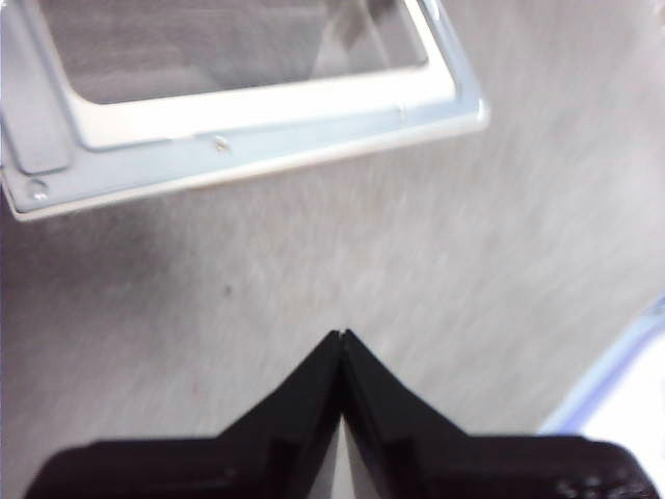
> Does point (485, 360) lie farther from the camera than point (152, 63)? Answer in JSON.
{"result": true}
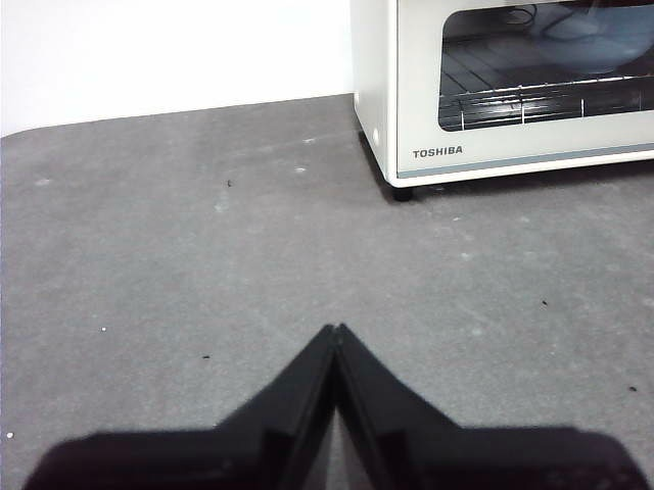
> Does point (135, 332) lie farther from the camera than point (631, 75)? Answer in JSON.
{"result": false}
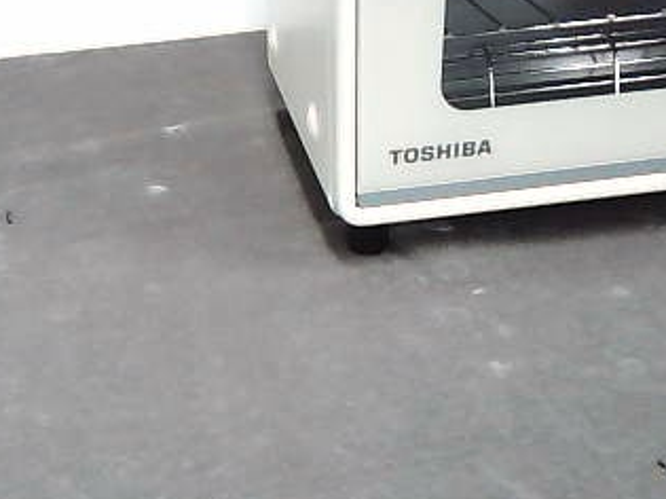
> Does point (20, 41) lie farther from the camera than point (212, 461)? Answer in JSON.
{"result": true}
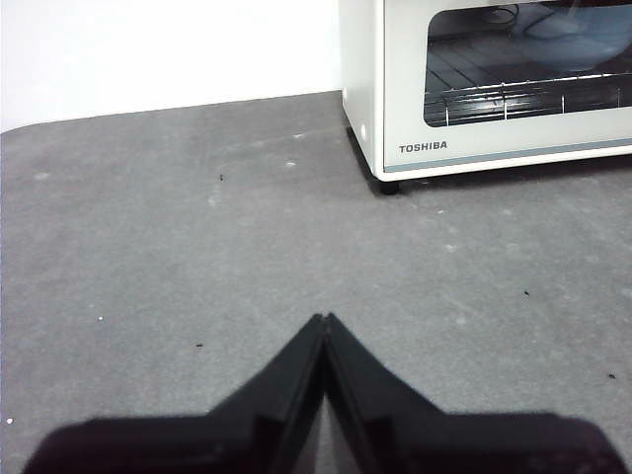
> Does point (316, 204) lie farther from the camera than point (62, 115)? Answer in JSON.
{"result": false}
